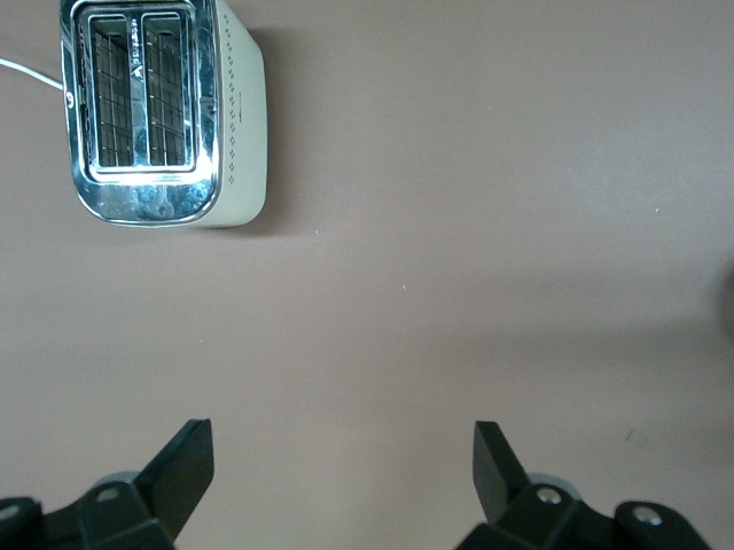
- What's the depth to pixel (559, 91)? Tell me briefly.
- 562 mm from the camera.
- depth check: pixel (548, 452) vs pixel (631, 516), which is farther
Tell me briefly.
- Pixel (548, 452) is further.
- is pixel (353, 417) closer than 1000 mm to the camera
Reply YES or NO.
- YES
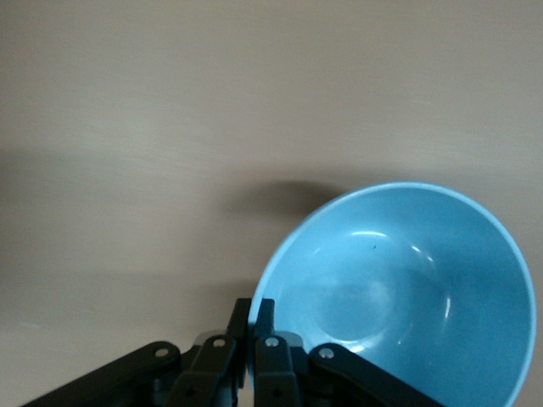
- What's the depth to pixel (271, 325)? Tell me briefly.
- 135 mm from the camera.
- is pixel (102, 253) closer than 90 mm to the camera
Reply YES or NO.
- NO
